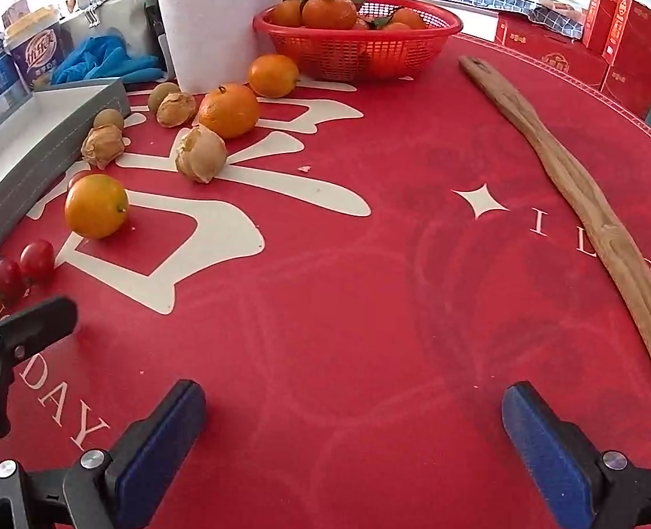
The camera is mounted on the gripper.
The red tabletop at (379, 290) and the spot at (262, 184): which of them is farther from the lens?
The spot at (262, 184)
what depth is the spot at (222, 334) at
I need it in inches.
5.1 inches
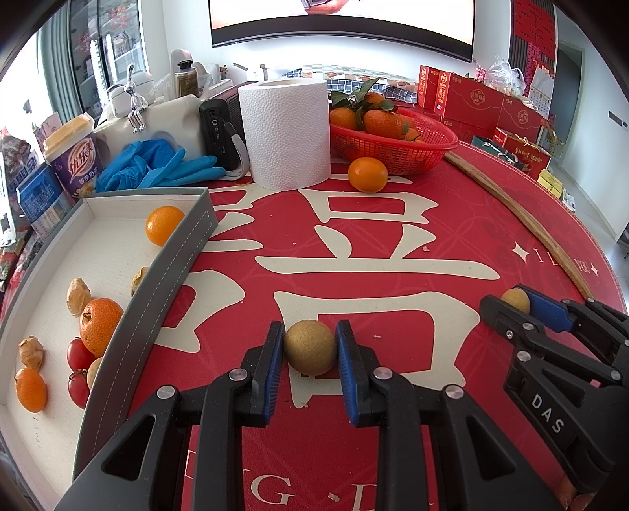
The loose orange at (368, 174) and the grey tray at (165, 283): which of them is farther from the lens?
The loose orange
what depth is the spot at (379, 313) at
I need it in inches.
5.3 inches
